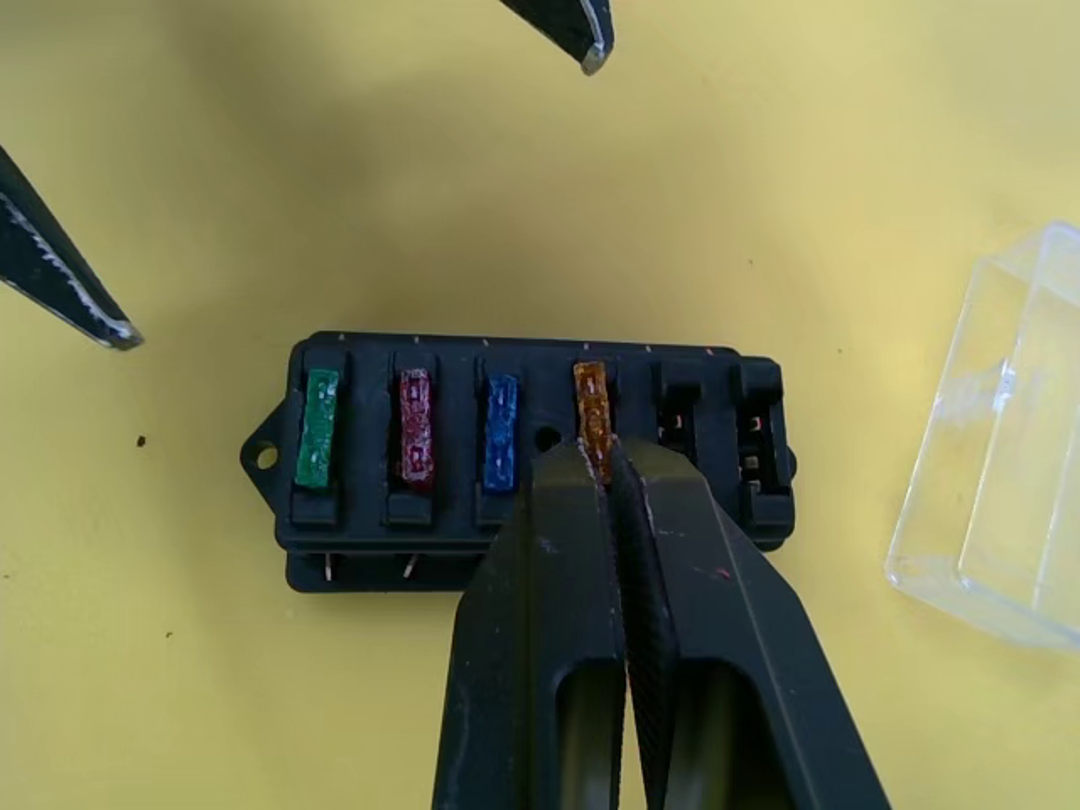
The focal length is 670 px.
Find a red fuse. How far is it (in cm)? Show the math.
Location: (417, 459)
Edges: (417, 370), (417, 488)
Size in pixels = 488 − 370 = 118 px
Actual size ≈ 2.1 cm
Distance from the camera = focal length × actual size ÷ size in pixels = 670 × 2.1 ÷ 118 = 11.9 cm
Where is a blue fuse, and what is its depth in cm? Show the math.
Location: (500, 456)
Edges: (499, 492), (502, 375)
Size in pixels = √((502 − 499)² + (492 − 375)²) = 117 px
Actual size ≈ 2.1 cm
Distance from the camera = focal length × actual size ÷ size in pixels = 670 × 2.1 ÷ 117 = 12.0 cm
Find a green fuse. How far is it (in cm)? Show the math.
Location: (313, 463)
Edges: (311, 486), (322, 370)
Size in pixels = √((322 − 311)² + (486 − 370)²) = 117 px
Actual size ≈ 2.0 cm
Distance from the camera = focal length × actual size ÷ size in pixels = 670 × 2.0 ÷ 117 = 11.5 cm
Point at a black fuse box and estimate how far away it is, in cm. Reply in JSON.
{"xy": [365, 532], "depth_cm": 11.4}
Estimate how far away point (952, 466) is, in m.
0.154
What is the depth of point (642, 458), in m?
0.091
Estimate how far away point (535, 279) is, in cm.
15.5
